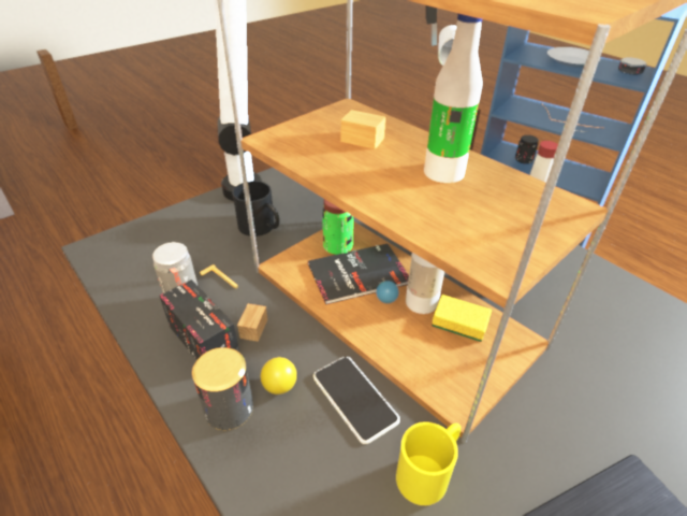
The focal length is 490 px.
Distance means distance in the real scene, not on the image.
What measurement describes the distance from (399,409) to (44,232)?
2340 millimetres

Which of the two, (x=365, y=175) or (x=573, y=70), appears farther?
(x=573, y=70)

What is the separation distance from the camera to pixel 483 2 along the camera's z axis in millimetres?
405

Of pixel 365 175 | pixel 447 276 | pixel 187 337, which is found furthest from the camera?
pixel 447 276

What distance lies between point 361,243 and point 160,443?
3.488ft

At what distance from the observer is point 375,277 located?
956 mm

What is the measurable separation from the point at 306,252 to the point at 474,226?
466 millimetres

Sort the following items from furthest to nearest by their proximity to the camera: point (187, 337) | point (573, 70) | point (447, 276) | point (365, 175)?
1. point (573, 70)
2. point (447, 276)
3. point (187, 337)
4. point (365, 175)

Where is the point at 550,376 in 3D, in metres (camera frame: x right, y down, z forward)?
(0.346, 0.198, 0.814)

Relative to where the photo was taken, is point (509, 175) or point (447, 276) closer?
point (509, 175)

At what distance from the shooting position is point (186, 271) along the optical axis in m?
0.85

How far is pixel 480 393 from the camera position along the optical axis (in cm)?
64.1

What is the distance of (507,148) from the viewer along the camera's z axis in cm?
222.5

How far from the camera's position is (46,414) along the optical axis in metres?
1.68

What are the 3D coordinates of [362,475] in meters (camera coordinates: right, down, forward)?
(0.026, 0.306, 0.684)

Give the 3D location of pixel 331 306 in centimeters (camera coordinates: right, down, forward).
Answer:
(-2.3, 9.1, 90.8)

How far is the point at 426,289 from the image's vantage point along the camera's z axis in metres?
0.86

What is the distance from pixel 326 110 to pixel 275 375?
48.4 centimetres

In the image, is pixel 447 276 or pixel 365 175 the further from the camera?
pixel 447 276

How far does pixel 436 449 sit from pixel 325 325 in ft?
0.99

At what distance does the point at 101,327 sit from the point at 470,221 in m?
1.80

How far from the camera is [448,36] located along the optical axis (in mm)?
1059

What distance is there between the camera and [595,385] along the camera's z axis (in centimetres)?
80.2
